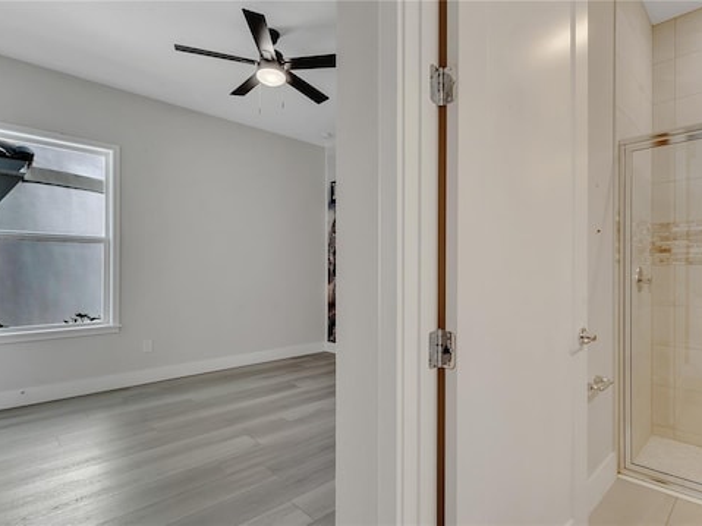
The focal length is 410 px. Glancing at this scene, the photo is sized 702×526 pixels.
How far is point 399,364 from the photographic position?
895 mm

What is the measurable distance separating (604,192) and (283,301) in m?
4.05

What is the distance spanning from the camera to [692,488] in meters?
1.91

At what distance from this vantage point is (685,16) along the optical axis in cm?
251

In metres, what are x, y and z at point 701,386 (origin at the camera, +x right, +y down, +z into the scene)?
(2.17, 0.76, 2.36)

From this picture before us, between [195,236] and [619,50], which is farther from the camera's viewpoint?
[195,236]

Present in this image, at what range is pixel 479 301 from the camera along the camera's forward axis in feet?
3.26

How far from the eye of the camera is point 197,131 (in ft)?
15.0

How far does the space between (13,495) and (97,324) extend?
1.94 meters

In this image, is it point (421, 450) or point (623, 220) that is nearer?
point (421, 450)

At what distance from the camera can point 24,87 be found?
365 cm

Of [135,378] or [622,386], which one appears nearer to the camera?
[622,386]

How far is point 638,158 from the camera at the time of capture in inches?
87.5

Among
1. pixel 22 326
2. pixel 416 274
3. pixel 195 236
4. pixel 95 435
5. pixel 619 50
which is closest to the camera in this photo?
pixel 416 274

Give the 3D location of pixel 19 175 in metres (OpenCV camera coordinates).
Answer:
(-2.68, -0.72, 3.67)

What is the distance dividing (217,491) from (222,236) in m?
3.09

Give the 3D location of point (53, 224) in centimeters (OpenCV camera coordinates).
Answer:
(-253, -33, 383)

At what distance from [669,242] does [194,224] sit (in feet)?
13.9

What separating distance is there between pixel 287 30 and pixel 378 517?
3.06 meters

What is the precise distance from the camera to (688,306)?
2.41 metres

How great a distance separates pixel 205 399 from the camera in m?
3.70

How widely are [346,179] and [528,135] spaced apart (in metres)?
0.58

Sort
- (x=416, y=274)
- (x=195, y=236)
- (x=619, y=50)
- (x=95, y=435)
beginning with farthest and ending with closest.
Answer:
(x=195, y=236) → (x=95, y=435) → (x=619, y=50) → (x=416, y=274)
